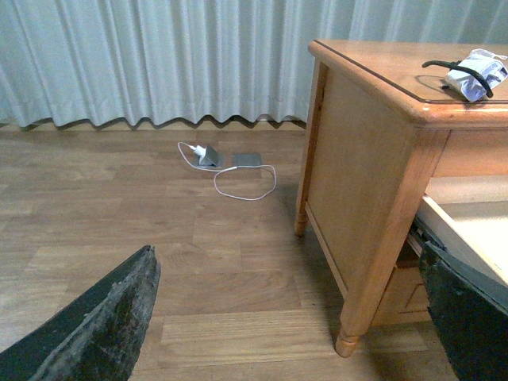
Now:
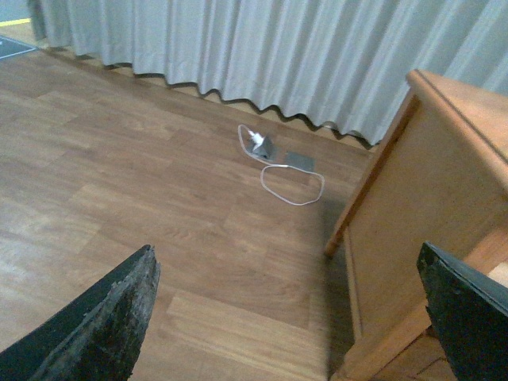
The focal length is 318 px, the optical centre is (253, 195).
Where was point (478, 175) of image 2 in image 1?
[388, 111]
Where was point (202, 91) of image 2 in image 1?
[133, 123]
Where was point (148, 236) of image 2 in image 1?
hidden
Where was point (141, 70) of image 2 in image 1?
[63, 121]
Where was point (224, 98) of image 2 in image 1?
[156, 123]
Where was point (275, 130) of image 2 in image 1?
[215, 138]
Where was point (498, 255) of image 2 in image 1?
[424, 172]
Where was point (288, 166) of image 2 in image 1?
[237, 167]
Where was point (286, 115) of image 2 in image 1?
[221, 121]
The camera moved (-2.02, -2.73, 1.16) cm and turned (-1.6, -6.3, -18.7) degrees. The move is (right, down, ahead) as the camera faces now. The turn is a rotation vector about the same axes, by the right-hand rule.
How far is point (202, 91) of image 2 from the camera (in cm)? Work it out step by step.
Same point in image 1: (133, 123)
Lens distortion: small
Corrected for the turn = (133, 123) rotated by (1.6, 6.3, 18.7) degrees = (200, 88)
Shift in y = 88 − 91 = -3 px, too small to triangulate
Depth ≈ 158.8 cm
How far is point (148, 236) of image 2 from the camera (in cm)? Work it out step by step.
Same point in image 1: hidden, so can't triangulate
Depth ≈ 82.4 cm
